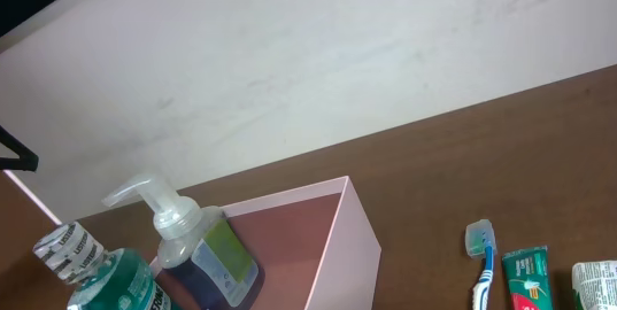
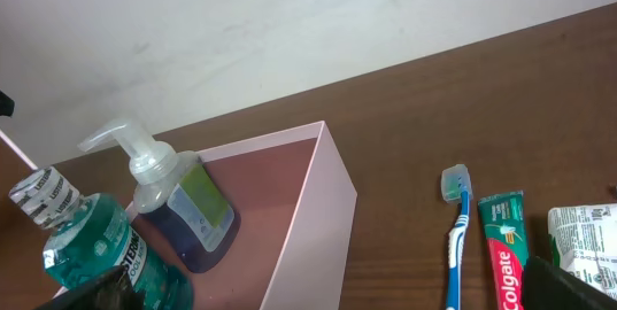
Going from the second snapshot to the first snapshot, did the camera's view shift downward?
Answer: no
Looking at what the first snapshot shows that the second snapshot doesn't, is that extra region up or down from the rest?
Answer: up
